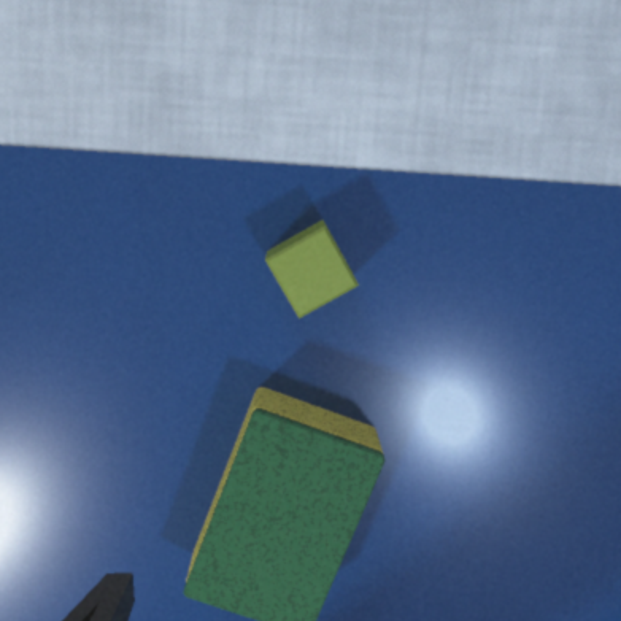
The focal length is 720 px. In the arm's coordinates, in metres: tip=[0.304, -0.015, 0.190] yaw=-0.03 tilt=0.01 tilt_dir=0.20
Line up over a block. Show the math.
Block: pixel (310, 269)
Where the gripper would land: (325, 297)
Gap right in the image ≈ -0.008 m
Gap up in the image ≈ 0.020 m
Image right, in the arm's axes = (cos(yaw), sin(yaw)) = (cos(-0.03), sin(-0.03)) = (1.000, -0.030)
Image up, in the arm's axes = (-sin(yaw), cos(yaw)) = (0.030, 1.000)
Move = gap right × image right + gap up × image up = -0.008 × (1.000, -0.030) + 0.020 × (0.030, 1.000) = (-0.007, 0.020) m
New position = tip + move = (0.304, -0.015) + (-0.007, 0.020) = (0.297, 0.005) m
Distance to move = √((-0.007)² + 0.020²) = 0.021 m
Lined up already (within 0.02 m)? 0.021 ≥ 0.02, so no
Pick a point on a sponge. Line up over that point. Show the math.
Sponge: pixel (285, 512)
Where the gripper would land: (325, 297)
Gap right in the image ≈ -0.022 m
Gap up in the image ≈ -0.096 m
Image right, in the arm's axes = (cos(yaw), sin(yaw)) = (cos(-0.03), sin(-0.03)) = (1.000, -0.030)
Image up, in the arm's axes = (-sin(yaw), cos(yaw)) = (0.030, 1.000)
Move = gap right × image right + gap up × image up = -0.022 × (1.000, -0.030) + (-0.096) × (0.030, 1.000) = (-0.025, -0.095) m
New position = tip + move = (0.304, -0.015) + (-0.025, -0.095) = (0.279, -0.110) m
Distance to move = √((-0.025)² + (-0.095)²) = 0.098 m
Lined up already (within 0.02 m)? 0.098 ≥ 0.02, so no
